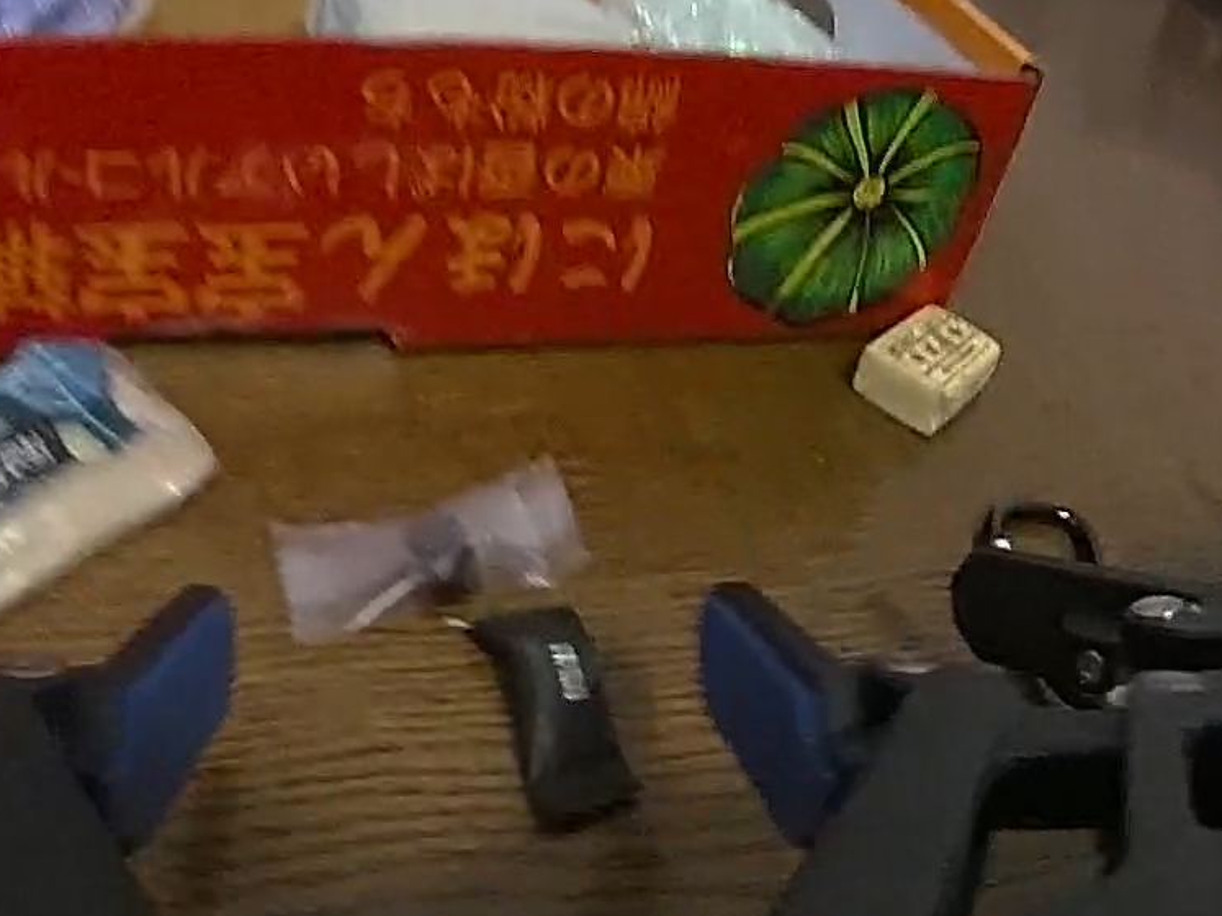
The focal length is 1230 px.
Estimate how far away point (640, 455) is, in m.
0.235
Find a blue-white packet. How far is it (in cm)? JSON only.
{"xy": [17, 506], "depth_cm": 18.4}
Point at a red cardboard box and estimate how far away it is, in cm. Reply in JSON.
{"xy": [210, 210], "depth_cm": 21.6}
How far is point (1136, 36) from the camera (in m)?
0.532
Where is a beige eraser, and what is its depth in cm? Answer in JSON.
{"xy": [925, 367], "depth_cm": 25.2}
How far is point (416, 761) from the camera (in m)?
0.172
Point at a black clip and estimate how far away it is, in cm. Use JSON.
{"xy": [557, 712], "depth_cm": 17.4}
